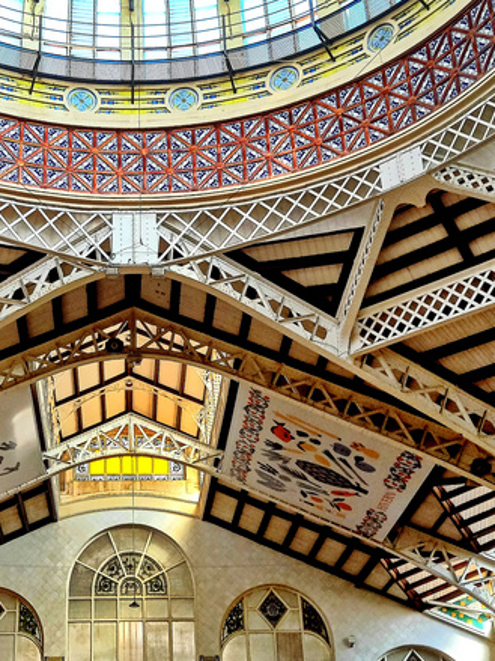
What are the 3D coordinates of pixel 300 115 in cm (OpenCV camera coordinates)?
(93, -391, 2038)

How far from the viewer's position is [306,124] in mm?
20221

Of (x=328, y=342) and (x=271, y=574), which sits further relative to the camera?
(x=271, y=574)

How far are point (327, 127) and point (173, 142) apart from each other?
9.69 feet

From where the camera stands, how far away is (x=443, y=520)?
88.8ft

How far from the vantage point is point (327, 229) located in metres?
19.3

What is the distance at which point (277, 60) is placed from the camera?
70.9 ft

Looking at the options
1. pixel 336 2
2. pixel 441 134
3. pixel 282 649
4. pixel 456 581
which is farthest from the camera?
pixel 282 649

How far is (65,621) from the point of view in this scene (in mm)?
31771

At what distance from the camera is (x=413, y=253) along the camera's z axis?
65.2 ft

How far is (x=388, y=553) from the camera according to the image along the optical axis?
2862 cm

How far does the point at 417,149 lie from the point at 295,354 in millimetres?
5878

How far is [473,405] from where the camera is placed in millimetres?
21103

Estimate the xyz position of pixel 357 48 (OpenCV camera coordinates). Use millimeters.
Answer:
(1981, -5159, 20674)

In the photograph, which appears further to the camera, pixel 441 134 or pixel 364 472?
pixel 364 472

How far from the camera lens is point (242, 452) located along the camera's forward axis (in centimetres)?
2698

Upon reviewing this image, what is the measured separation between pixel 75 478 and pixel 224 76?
50.5 ft

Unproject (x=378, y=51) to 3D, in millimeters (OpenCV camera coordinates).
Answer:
(2304, -4975, 20194)

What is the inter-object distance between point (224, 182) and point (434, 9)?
15.2ft

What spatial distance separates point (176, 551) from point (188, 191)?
1559 centimetres

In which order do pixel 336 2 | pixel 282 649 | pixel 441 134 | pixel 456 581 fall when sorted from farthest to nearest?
pixel 282 649
pixel 456 581
pixel 336 2
pixel 441 134

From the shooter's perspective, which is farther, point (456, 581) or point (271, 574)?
point (271, 574)

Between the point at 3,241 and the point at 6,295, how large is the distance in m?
0.99
